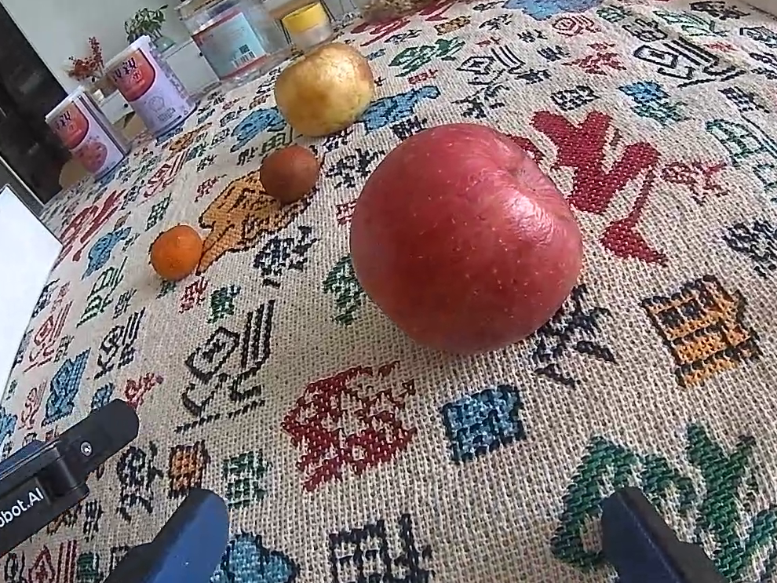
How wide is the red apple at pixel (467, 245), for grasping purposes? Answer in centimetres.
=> 6cm
